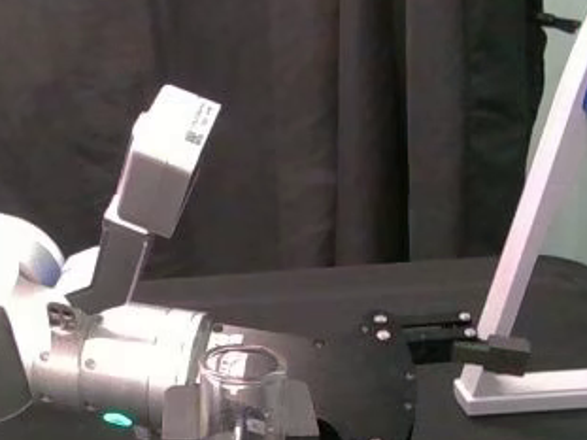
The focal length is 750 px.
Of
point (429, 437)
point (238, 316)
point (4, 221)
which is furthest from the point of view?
point (238, 316)

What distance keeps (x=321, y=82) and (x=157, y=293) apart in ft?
1.663

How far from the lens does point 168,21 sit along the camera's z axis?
1.123 metres

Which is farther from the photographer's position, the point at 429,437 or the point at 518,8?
the point at 518,8

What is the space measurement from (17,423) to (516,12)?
664mm

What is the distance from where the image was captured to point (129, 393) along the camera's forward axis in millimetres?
338

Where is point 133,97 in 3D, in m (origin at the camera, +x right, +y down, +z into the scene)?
(-0.257, -0.196, 1.159)

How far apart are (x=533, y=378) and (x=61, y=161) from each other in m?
0.884

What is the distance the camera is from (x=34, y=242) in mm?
383

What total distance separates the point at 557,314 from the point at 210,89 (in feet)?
2.218

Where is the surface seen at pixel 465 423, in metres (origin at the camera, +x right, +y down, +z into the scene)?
(0.109, 0.131, 0.518)

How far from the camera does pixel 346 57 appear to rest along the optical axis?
3.161ft

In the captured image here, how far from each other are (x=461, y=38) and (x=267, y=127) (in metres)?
0.411

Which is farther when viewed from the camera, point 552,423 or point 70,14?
point 70,14

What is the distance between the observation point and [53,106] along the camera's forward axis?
1.170m

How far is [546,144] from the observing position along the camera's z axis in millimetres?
478

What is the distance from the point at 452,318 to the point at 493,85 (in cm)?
53.1

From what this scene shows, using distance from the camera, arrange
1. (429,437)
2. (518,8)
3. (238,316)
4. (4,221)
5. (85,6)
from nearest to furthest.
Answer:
(4,221)
(429,437)
(238,316)
(518,8)
(85,6)

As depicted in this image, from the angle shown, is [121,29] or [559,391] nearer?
[559,391]

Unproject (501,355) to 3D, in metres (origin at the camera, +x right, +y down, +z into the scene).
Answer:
(0.094, 0.061, 0.365)

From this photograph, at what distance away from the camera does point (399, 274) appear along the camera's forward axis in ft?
2.347

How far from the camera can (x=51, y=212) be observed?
1.232m

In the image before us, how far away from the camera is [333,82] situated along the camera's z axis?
3.538 feet
